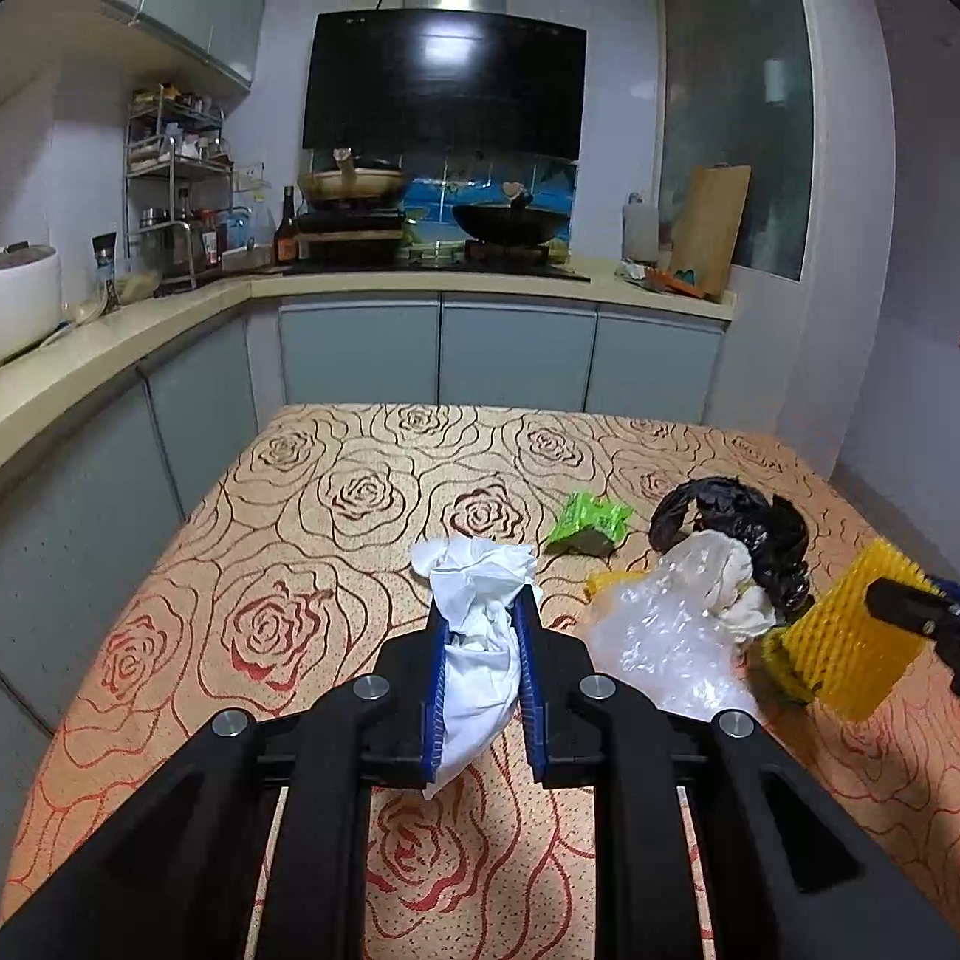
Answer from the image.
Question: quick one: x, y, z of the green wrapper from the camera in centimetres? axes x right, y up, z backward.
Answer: (7.5, -2.1, -29.9)

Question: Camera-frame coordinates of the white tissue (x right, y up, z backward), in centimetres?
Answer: (0.0, -2.5, -11.1)

